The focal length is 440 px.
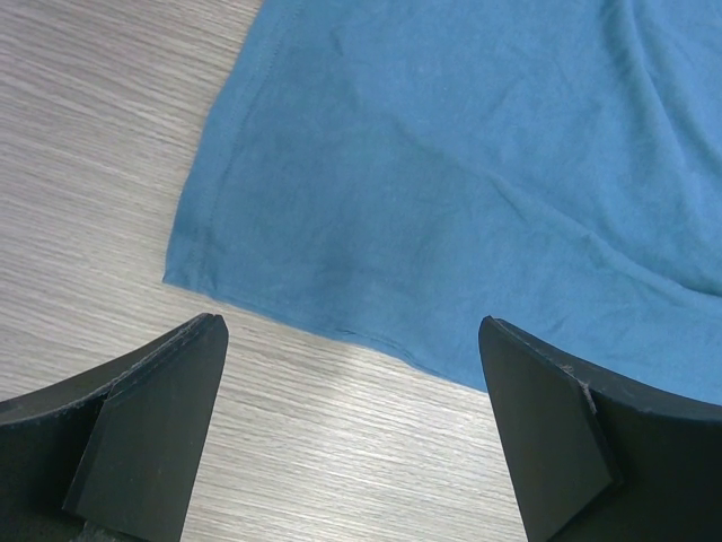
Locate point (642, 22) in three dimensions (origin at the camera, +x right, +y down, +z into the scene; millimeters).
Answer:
(162, -145, 253)

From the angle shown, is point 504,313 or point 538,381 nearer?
point 538,381

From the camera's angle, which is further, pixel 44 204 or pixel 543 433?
pixel 44 204

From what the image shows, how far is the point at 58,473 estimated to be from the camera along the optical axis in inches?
2.64

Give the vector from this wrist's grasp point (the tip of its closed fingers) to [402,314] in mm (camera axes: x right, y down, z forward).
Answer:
(26, 5, 103)

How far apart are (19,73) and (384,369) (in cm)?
24.9

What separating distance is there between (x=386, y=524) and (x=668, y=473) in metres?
0.235

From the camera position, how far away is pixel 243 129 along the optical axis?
0.239m

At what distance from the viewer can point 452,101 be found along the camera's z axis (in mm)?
248

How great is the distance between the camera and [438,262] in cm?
25.3

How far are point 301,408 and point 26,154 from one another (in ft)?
0.658

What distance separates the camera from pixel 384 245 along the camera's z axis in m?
0.249

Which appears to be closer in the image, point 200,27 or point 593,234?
point 200,27

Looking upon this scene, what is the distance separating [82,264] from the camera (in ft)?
0.777

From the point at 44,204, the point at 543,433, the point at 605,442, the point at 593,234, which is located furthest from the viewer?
the point at 593,234

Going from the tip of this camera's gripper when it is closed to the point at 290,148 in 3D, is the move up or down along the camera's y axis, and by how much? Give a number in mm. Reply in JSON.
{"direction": "up", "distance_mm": 86}

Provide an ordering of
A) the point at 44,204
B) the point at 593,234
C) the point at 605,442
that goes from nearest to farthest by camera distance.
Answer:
the point at 605,442, the point at 44,204, the point at 593,234

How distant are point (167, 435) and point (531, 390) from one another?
0.088 metres

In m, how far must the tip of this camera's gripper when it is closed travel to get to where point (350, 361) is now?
0.108

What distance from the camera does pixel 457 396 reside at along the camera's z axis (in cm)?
25.9

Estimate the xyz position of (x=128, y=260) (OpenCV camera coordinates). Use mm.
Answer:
(-127, -7, 239)

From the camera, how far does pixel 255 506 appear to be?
253mm

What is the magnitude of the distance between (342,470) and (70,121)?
0.242 m

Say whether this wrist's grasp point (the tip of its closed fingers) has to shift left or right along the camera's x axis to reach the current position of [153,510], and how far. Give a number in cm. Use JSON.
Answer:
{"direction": "left", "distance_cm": 4.3}

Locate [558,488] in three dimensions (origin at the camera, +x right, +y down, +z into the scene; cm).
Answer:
(4.2, 4.6, 9.3)

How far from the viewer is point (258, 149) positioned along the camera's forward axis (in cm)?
24.0

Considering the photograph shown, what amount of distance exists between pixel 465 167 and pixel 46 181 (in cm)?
22.7
